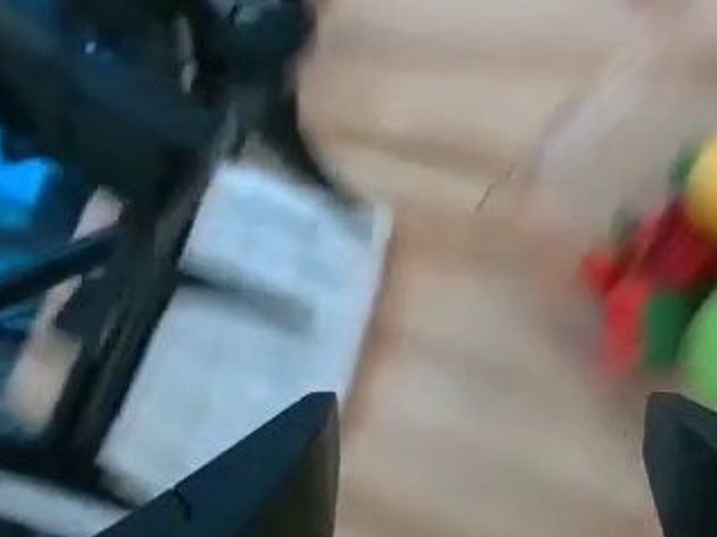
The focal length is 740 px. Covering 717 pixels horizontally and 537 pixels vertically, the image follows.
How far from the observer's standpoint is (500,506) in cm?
38.6

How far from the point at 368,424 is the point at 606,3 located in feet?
0.98

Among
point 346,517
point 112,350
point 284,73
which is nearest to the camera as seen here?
point 284,73

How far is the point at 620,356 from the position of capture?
1.096 ft

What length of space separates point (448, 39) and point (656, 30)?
0.499ft

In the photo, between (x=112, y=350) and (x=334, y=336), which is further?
(x=112, y=350)

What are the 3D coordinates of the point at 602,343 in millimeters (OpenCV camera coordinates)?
(130, 40, 380)

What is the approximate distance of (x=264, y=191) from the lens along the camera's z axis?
1.733 ft

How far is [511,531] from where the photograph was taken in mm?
378

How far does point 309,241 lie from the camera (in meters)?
0.49

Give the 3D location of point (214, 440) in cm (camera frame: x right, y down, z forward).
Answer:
(-9.6, 11.7, 50.9)

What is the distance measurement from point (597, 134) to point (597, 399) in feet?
0.51

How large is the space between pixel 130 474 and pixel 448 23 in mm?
392

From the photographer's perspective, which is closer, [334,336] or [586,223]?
[586,223]

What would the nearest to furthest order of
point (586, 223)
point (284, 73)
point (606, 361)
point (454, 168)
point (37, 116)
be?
point (37, 116) → point (284, 73) → point (606, 361) → point (586, 223) → point (454, 168)

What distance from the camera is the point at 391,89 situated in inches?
21.33

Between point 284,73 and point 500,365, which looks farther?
point 500,365

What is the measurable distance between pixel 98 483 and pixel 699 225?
0.47 m

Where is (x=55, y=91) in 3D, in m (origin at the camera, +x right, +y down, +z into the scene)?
(-0.112, -0.066, 0.291)

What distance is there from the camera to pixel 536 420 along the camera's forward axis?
1.278 feet

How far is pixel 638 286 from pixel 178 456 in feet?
1.11

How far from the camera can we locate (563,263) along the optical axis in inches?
16.11

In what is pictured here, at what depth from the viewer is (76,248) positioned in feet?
1.80
